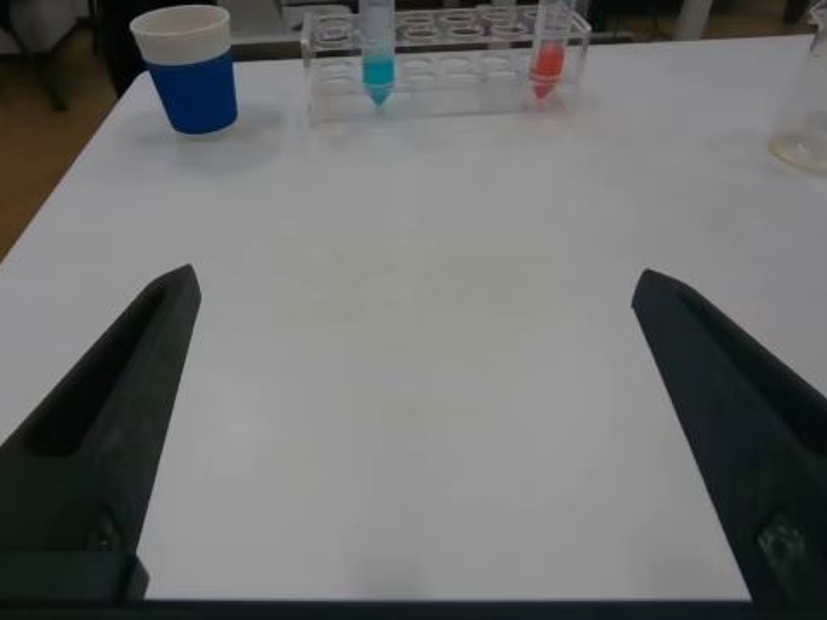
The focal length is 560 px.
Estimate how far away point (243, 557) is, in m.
0.225
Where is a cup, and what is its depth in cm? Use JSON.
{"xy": [200, 78], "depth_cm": 44.3}
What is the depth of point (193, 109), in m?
0.461
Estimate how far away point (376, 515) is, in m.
0.235
